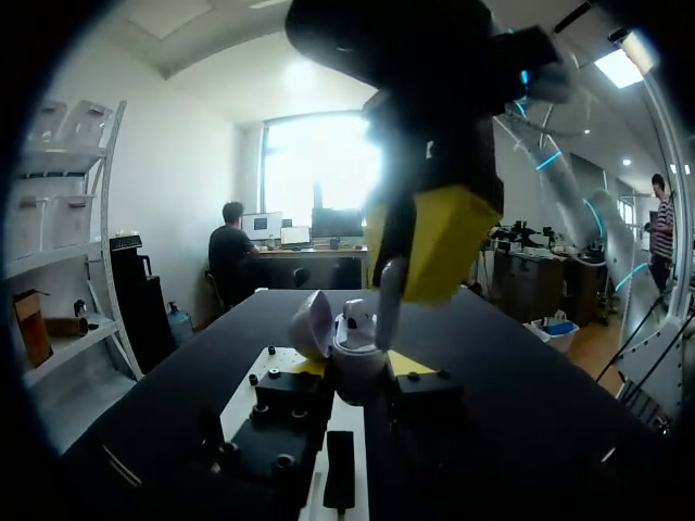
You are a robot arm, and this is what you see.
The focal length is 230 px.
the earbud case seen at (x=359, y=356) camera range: 3.6 inches.
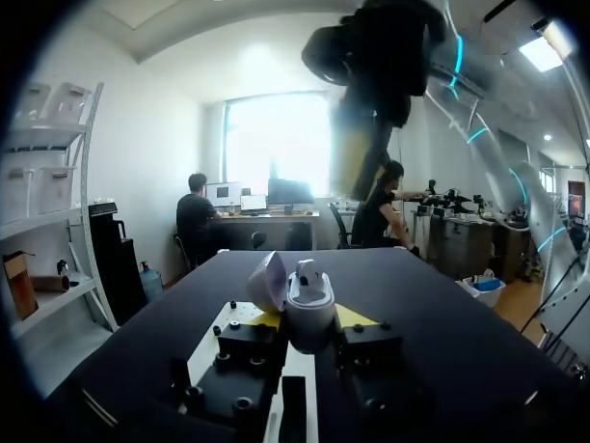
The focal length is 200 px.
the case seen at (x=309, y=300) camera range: 3.7 inches.
